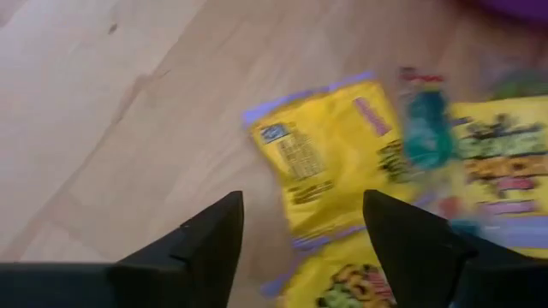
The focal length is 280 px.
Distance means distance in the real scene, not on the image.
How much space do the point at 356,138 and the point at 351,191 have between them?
0.029 metres

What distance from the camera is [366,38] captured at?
167mm

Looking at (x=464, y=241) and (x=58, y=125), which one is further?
(x=58, y=125)

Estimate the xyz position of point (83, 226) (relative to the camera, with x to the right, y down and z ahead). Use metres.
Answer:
(-0.098, 0.035, 0.140)

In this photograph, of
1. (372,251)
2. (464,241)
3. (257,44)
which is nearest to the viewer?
(464,241)

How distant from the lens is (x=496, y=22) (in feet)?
0.559

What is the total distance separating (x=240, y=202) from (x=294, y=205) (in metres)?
0.049

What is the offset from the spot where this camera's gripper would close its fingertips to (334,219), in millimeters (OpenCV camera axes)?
(20, 13, 32)

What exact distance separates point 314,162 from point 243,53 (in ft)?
0.251

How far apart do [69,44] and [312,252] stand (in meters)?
0.180

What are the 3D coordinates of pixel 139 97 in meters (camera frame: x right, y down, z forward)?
(-0.076, -0.033, 0.154)

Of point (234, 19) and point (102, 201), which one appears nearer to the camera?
point (102, 201)

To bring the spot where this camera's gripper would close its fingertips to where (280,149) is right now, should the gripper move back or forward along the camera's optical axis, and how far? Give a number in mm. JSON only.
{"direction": "forward", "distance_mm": 35}

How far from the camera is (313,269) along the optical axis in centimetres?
13.8

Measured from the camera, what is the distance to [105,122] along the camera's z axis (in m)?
0.150

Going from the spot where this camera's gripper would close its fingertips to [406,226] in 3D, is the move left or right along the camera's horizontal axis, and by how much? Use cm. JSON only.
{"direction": "right", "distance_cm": 2.5}

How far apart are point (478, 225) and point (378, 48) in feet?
0.365

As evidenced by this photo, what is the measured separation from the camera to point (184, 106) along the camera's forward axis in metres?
0.154

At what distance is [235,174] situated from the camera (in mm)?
148

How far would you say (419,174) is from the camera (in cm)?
14.8

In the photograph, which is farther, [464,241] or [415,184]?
[415,184]

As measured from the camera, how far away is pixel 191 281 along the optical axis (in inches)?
2.37

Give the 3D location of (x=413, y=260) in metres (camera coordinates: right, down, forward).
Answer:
(0.036, 0.027, 0.072)

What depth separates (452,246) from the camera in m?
0.061

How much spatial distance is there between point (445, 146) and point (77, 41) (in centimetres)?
21.6

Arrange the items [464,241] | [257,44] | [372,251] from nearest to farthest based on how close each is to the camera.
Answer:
1. [464,241]
2. [372,251]
3. [257,44]

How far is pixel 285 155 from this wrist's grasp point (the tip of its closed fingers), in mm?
40
